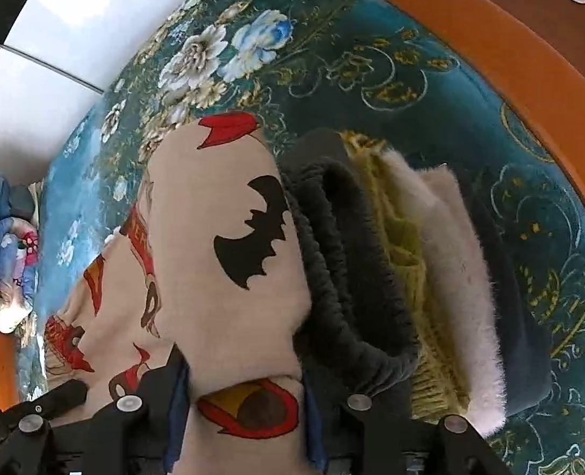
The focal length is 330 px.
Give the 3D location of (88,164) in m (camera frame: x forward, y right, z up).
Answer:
(0.996, -0.720, 0.276)

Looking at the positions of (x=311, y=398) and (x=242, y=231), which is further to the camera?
(x=242, y=231)

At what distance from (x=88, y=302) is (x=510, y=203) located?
0.403 m

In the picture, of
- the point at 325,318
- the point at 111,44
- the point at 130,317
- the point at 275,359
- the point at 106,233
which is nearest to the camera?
the point at 275,359

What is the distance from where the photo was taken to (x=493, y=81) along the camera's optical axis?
0.338 metres

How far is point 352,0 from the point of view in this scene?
0.498 meters

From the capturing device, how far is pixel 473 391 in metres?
0.165

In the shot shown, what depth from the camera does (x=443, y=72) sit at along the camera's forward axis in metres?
0.377

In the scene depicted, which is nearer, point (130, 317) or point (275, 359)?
point (275, 359)

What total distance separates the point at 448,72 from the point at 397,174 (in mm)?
288

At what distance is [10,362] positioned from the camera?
1.082 m

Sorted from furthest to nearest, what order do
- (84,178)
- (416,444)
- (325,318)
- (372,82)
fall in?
1. (84,178)
2. (372,82)
3. (325,318)
4. (416,444)

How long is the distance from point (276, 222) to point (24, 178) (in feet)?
7.153

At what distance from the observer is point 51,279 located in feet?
3.210

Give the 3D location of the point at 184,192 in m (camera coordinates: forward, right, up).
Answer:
(0.120, -0.041, 0.018)

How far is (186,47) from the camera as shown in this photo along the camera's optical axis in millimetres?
793

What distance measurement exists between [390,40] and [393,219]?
398mm

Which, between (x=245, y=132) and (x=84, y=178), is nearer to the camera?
(x=245, y=132)

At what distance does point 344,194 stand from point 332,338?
7.8cm

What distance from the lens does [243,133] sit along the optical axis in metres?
0.135

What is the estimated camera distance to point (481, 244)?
0.201m

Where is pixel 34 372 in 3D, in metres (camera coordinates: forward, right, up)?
(0.938, -1.018, -0.542)

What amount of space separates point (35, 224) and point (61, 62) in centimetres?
82.2
